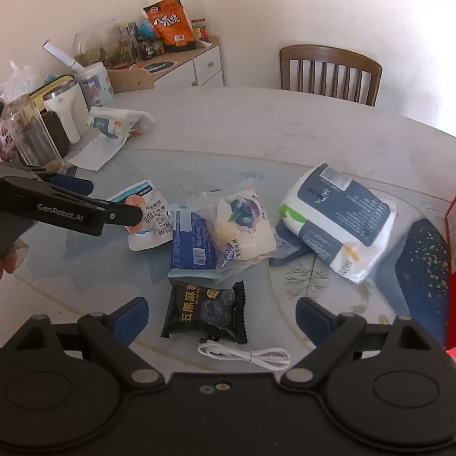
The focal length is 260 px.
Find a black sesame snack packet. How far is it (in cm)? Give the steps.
Pixel: (214, 312)
Edges: (167, 312), (243, 312)
Size in pixels = 243 - 167 = 76 px
Physical size ≈ 6.4 cm
Depth = focal length × physical size / size in pixels = 260 × 6.4 / 76 = 21.9 cm
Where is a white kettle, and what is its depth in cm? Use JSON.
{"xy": [66, 100], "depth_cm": 41.5}
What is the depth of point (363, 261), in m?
0.224
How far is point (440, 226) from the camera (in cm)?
26.7
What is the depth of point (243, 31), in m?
0.912
